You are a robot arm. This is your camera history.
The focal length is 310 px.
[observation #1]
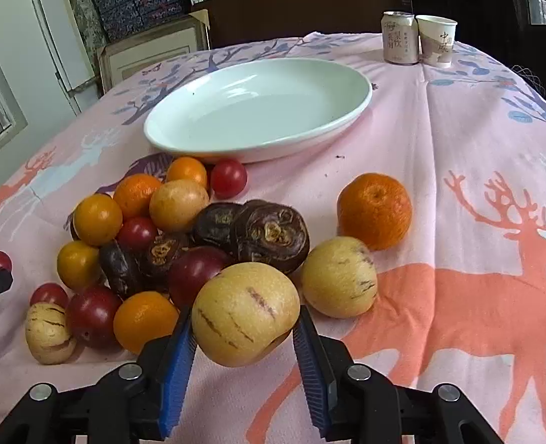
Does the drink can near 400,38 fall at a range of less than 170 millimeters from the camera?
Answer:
No.
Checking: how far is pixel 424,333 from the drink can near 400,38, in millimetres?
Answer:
474
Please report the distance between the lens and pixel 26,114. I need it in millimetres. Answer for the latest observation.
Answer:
1018
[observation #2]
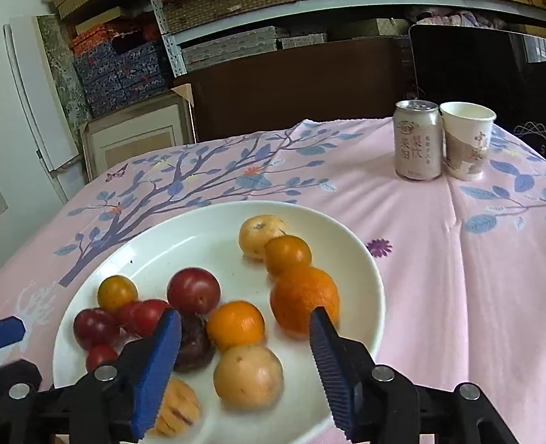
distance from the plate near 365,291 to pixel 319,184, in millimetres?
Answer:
214
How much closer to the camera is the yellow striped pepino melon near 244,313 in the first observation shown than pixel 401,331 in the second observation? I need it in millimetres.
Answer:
101
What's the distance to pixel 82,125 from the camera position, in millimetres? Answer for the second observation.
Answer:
1318
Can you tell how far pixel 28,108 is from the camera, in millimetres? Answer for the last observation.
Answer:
1036
